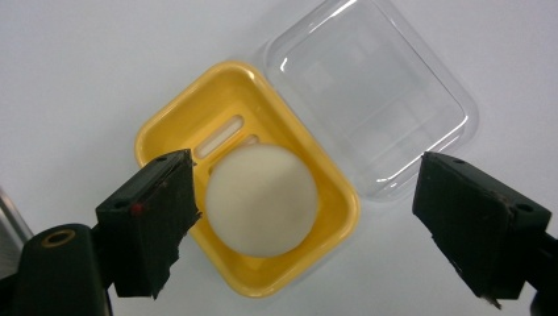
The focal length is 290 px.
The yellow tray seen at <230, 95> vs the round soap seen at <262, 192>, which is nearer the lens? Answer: round soap
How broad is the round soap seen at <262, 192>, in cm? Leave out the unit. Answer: 6.2
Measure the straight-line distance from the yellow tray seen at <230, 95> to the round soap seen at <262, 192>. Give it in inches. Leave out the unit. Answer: 3.0
